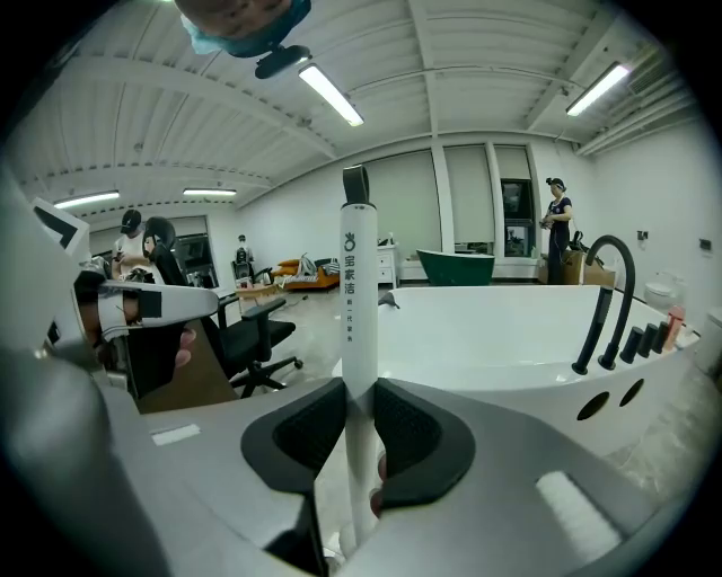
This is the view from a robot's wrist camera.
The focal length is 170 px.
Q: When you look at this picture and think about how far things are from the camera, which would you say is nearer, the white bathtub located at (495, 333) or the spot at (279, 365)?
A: the white bathtub located at (495, 333)
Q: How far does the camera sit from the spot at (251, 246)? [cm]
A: around 446.9 cm
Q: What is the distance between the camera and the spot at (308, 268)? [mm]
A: around 3264 mm
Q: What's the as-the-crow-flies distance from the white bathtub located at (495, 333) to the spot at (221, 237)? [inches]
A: around 224.3 in
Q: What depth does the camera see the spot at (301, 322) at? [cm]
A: around 202.0 cm
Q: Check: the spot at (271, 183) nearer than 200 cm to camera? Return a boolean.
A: false
